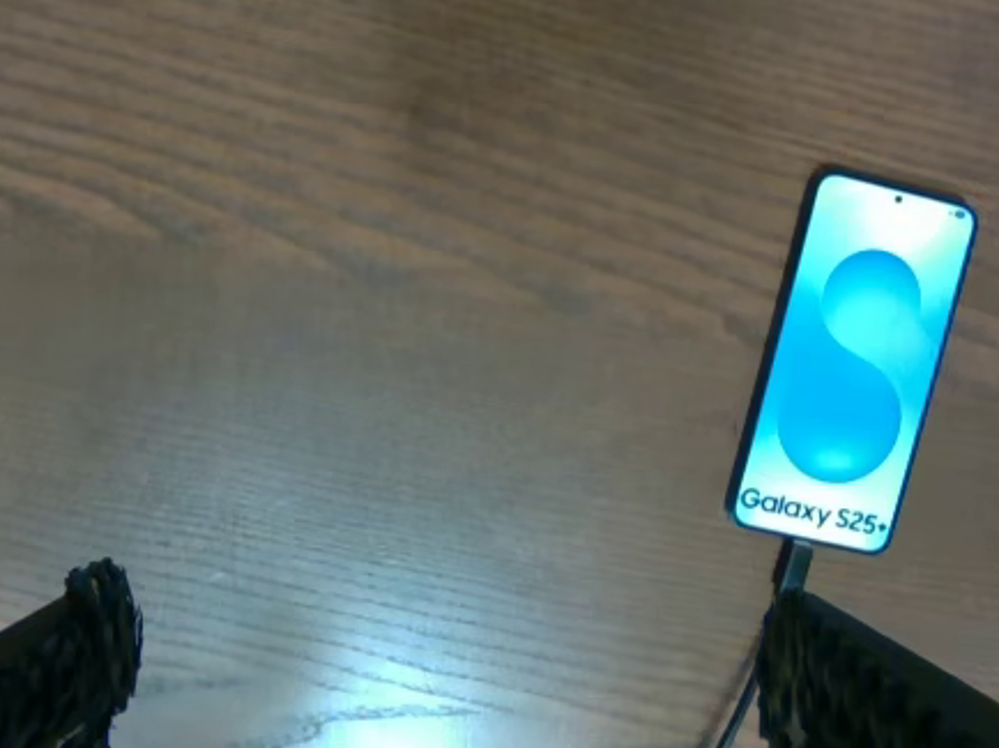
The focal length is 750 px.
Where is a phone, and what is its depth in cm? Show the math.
Location: (885, 233)
Opposite edges: (805, 539), (898, 185)
Size in the image = sqrt((898 - 805)^2 + (539 - 185)^2) = 366 px
Actual size: about 15.7 cm
Depth = focal length * actual size / size in the image = 750 * 15.7 / 366 = 32.2 cm
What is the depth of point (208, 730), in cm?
32.6
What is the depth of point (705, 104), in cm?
31.5
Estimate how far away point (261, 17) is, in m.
0.300
